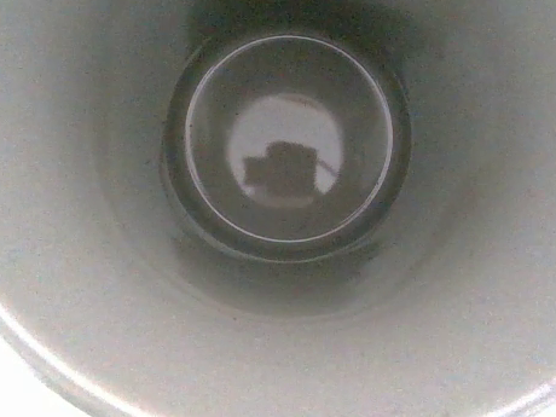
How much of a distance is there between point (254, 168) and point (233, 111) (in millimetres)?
19

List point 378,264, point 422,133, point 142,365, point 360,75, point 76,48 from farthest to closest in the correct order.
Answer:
point 360,75
point 422,133
point 378,264
point 76,48
point 142,365

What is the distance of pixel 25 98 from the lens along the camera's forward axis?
2.41 inches

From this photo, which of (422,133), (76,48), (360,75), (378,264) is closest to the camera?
(76,48)

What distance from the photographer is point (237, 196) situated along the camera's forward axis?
0.496ft

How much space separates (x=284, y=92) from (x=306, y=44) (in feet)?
0.055

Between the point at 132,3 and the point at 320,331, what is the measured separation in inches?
2.55

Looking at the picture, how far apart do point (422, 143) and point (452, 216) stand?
1.70 inches

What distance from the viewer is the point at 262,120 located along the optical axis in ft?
0.493

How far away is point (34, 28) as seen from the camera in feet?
0.206

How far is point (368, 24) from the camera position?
0.402ft

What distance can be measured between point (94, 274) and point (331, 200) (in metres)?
0.101

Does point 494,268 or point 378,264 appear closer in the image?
point 494,268

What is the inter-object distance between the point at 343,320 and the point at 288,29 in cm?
10.0

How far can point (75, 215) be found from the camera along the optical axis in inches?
2.47

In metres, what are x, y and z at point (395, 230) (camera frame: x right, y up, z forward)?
(0.030, -0.005, 0.120)

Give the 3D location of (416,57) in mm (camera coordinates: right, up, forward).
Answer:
(35, 38, 115)

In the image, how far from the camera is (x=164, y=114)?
13.8 cm

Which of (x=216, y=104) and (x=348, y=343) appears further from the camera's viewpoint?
(x=216, y=104)

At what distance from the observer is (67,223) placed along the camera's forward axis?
0.197 feet

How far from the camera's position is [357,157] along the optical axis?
5.87 inches

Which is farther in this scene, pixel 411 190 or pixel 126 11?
pixel 411 190

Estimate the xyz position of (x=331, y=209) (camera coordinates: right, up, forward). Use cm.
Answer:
(1.7, 0.0, 15.0)
